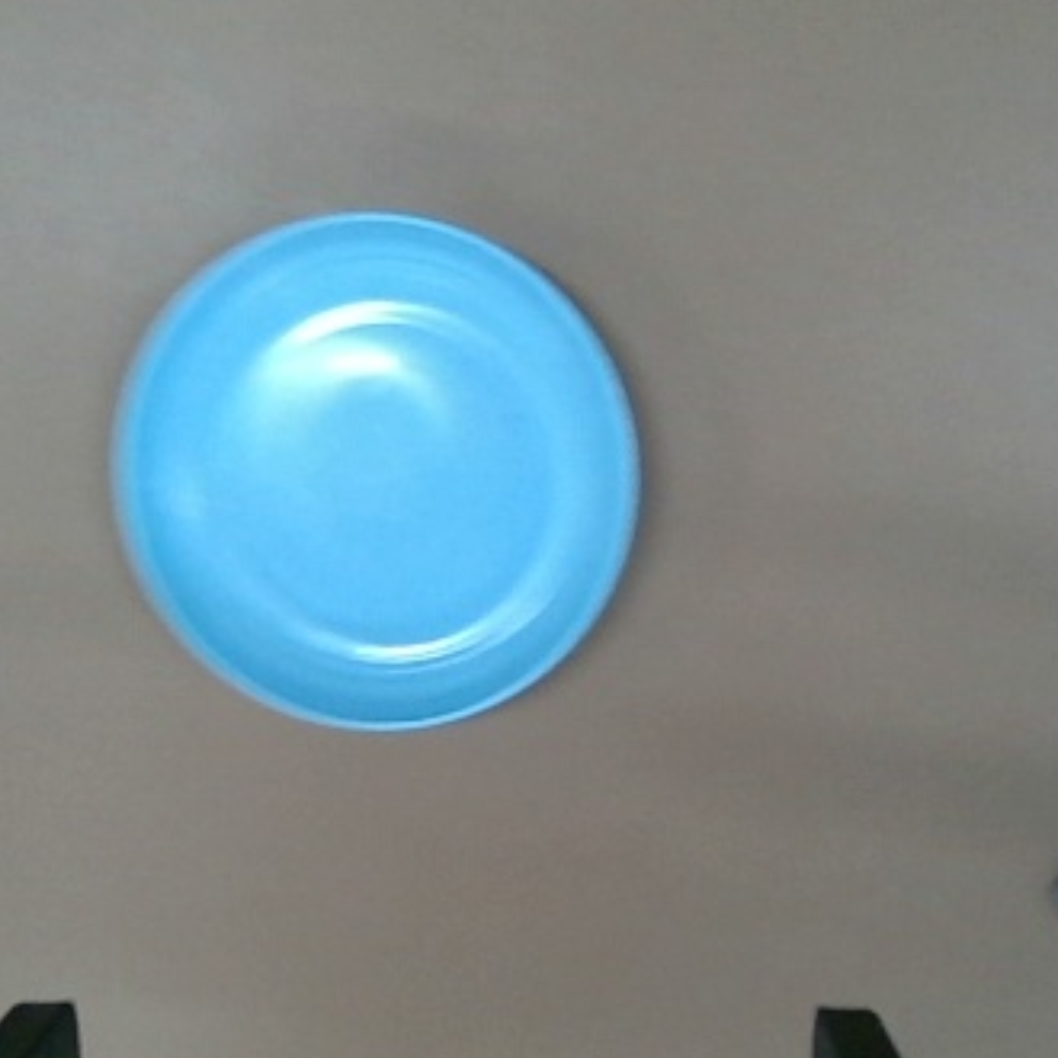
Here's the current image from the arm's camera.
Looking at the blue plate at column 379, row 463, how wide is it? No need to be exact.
8in
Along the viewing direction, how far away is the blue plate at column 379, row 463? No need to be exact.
20in
